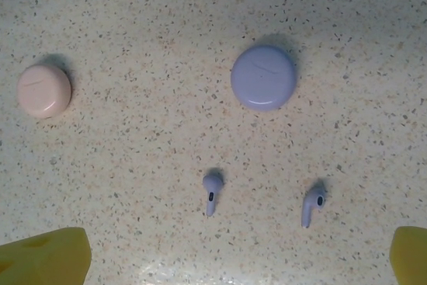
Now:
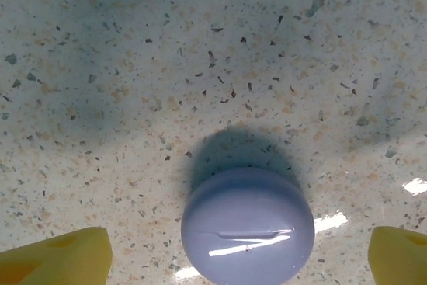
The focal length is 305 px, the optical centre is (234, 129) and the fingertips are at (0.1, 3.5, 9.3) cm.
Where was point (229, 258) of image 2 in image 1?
[251, 77]
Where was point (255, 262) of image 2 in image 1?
[261, 84]
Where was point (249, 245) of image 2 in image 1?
[263, 74]
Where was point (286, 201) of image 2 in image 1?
[289, 63]
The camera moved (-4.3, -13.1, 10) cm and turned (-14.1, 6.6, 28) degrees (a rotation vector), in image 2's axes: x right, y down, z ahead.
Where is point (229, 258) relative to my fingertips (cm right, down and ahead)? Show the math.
Match in image 1: (251, 77)
Lens distortion: small
Without the rotation = (251, 77) rotated by (14.1, -6.6, -28) degrees = (169, 4)
Parallax in y = 4 - 258 = -254 px
Pixels from centre = 4 - 129 = -125 px
Depth = (focal length × move down - pixels from centre × move ahead) / parallax = (305 × (-13.1) - (-125) × 10) / (-254) = (-3995.5 - (-1250)) / (-254) = -2745.5 / (-254) = 10.8 cm
Right of the camera = (x - centre x) × depth / focal length = (229 - 234) × 10.8 / 305 = -0.2 cm
Down from the camera = (y - centre y) × depth / focal length = (258 - 129) × 10.8 / 305 = 4.6 cm
From the fingertips = (right, down, depth) - fingertips = (-0.2, 4.6, 10.8) - (0.1, 3.5, 9.3) = (-0.3, 1.1, 1.5) cm
Between the fingers? maybe
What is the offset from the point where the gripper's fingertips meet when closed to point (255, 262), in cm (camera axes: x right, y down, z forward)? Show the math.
Match in image 1: (261, 84)
Lens distortion: small
Without the rotation = (261, 84) rotated by (14.1, -6.6, -28) degrees = (183, 6)
Parallax in y = 6 - 262 = -256 px
Pixels from centre = 6 - 129 = -123 px
Depth = (focal length × move down - pixels from centre × move ahead) / parallax = (305 × (-13.1) - (-123) × 10) / (-256) = (-3995.5 - (-1230)) / (-256) = -2765.5 / (-256) = 10.8 cm
Right of the camera = (x - centre x) × depth / focal length = (255 - 234) × 10.8 / 305 = 0.7 cm
Down from the camera = (y - centre y) × depth / focal length = (262 - 129) × 10.8 / 305 = 4.7 cm
From the fingertips = (right, down, depth) - fingertips = (0.7, 4.7, 10.8) - (0.1, 3.5, 9.3) = (0.6, 1.2, 1.5) cm
Between the fingers? no
